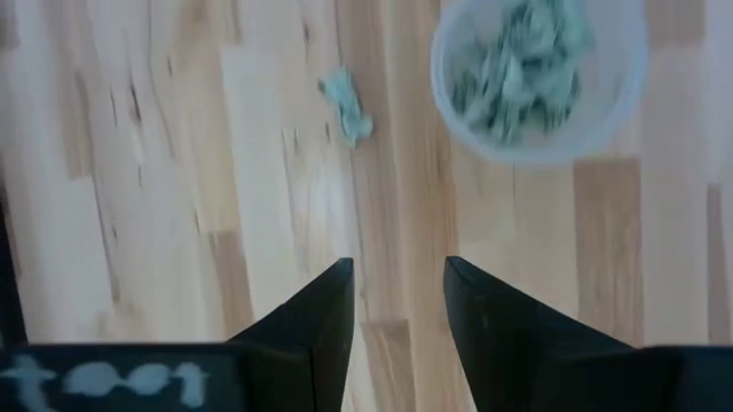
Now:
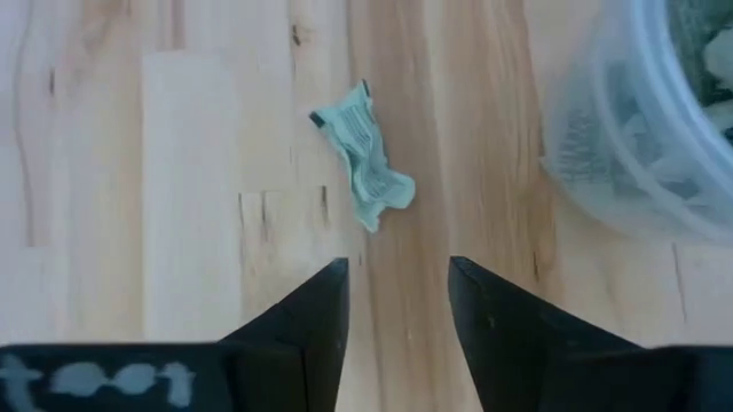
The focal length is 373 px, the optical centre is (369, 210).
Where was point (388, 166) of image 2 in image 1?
[361, 110]
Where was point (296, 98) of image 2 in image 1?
[308, 69]
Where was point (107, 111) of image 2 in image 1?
[203, 82]
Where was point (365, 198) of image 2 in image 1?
[348, 132]
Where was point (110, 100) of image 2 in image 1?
[204, 75]
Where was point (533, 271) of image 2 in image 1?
[436, 168]
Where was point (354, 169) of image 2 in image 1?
[342, 115]
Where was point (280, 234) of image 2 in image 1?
[304, 150]
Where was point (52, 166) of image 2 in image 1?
[177, 115]
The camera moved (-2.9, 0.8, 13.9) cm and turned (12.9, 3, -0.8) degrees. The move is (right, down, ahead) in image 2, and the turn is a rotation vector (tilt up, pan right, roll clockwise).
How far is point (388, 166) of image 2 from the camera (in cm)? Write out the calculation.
In image 1: (361, 110)
Lens distortion: small
Corrected for the turn = (361, 110) rotated by (-12.9, -3, 0.8) degrees = (343, 196)
Parallax in x = 343 - 388 = -45 px
Pixels from centre = 343 - 369 = -26 px
Depth = (focal length * move right - pixels from centre * move ahead) / parallax = (373 * (-2.9) - (-26) * 13.9) / (-45) = (-1081.7 - (-361.4)) / (-45) = -720.3 / (-45) = 16.0 cm
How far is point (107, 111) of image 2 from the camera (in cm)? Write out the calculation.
In image 1: (203, 82)
Lens distortion: small
Corrected for the turn = (203, 82) rotated by (-12.9, -3, 0.8) degrees = (189, 166)
Parallax in x = 189 - 107 = 82 px
Pixels from centre = 189 - 369 = -180 px
Depth = (focal length * move right - pixels from centre * move ahead) / parallax = (373 * (-2.9) - (-180) * 13.9) / 82 = (-1081.7 - (-2502)) / 82 = 1420.3 / 82 = 17.3 cm
